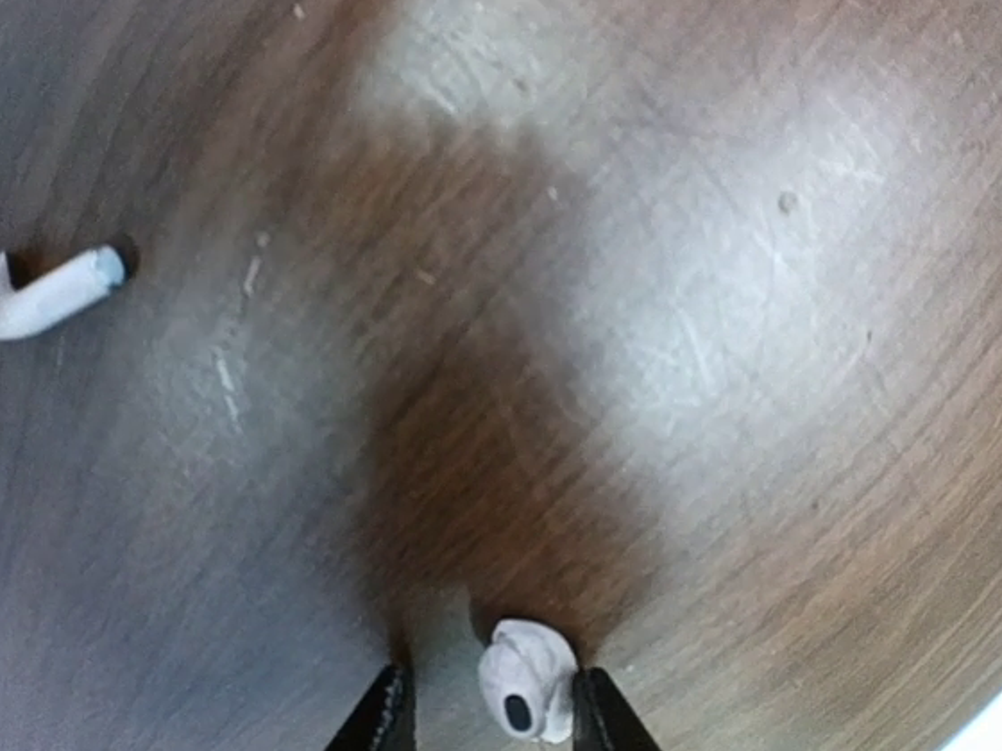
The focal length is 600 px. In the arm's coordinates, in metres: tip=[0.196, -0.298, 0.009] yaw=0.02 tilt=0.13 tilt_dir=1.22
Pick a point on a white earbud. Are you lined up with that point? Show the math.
White earbud: at (530, 667)
Spot straight below the gripper: (494, 694)
Error right in the image ≈ 0.006 m
Error up in the image ≈ 0.010 m
Image right, in the arm's axes = (cos(yaw), sin(yaw)) = (cos(0.02), sin(0.02)) = (1.000, 0.020)
Image up, in the arm's axes = (-sin(yaw), cos(yaw)) = (-0.020, 1.000)
Move = error right × image right + error up × image up = 0.006 × (1.000, 0.020) + 0.010 × (-0.020, 1.000) = (0.006, 0.010) m
New position = tip + move = (0.196, -0.298) + (0.006, 0.010) = (0.202, -0.288) m
Distance to move = √(0.006² + 0.010²) = 0.012 m
Lined up (within 0.02 m)? 0.012 < 0.02, so yes
